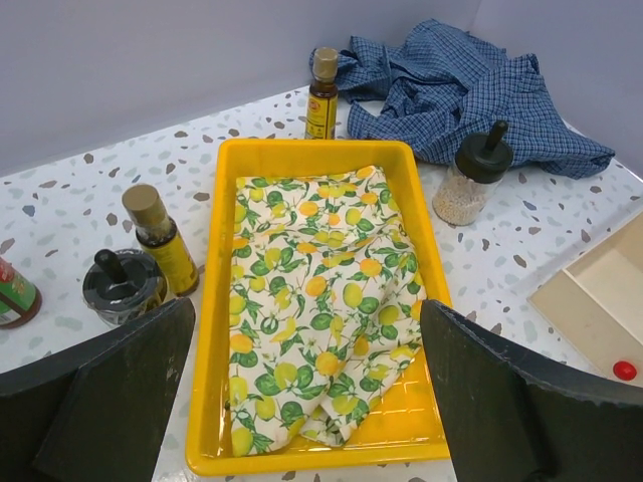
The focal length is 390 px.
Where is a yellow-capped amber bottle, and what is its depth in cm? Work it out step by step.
Pixel: (323, 97)
Endpoints: (309, 92), (336, 94)
Size in pixels = √((336 - 309)² + (94 - 92)²) = 27 px
Physical size ≈ 3.4 cm
Distance = focal length × physical size / size in pixels = 390 × 3.4 / 27 = 49.1 cm
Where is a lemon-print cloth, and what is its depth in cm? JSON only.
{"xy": [327, 291], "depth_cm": 39.1}
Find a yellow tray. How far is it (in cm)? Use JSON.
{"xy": [403, 431], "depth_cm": 37.7}
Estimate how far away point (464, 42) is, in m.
0.664
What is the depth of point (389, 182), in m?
0.533
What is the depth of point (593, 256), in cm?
49.3
